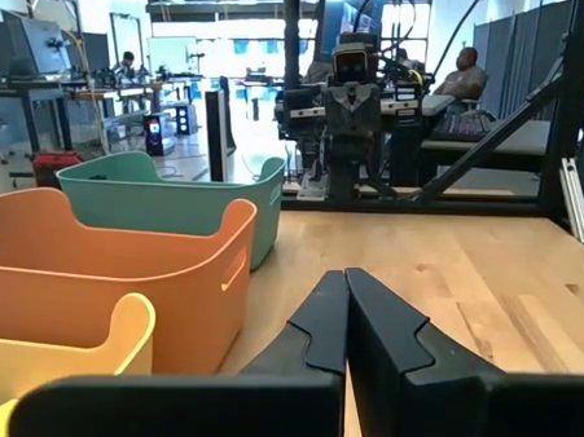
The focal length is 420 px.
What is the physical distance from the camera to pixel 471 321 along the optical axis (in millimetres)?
410

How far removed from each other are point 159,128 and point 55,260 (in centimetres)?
458.9

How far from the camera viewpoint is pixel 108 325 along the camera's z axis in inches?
10.92

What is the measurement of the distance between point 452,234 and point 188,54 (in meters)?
4.710

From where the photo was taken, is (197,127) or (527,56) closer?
(527,56)

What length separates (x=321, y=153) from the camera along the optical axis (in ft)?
2.441

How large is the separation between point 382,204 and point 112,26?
478.8 centimetres

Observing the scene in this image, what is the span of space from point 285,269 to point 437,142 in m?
0.894

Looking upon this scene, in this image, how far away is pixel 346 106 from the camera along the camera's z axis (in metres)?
0.538

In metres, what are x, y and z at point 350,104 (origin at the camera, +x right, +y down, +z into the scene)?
(0.075, -0.148, 0.541)

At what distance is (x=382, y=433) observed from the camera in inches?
2.88

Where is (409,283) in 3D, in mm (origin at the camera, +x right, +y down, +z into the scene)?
(137, 76, 484)

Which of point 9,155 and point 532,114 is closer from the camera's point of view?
point 532,114

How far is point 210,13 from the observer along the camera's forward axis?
4636mm

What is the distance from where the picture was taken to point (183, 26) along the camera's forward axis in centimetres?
470.0

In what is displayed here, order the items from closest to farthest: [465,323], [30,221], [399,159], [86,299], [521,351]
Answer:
[86,299], [521,351], [465,323], [30,221], [399,159]

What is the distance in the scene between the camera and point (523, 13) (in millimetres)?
3758

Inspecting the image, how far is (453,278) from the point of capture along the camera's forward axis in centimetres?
49.2

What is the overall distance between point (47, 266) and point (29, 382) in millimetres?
225

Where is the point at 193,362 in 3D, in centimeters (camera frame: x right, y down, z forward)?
(-7.3, 10.7, 31.1)

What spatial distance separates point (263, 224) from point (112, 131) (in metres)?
4.489

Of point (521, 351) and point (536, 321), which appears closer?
point (521, 351)

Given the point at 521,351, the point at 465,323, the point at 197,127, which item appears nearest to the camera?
the point at 521,351
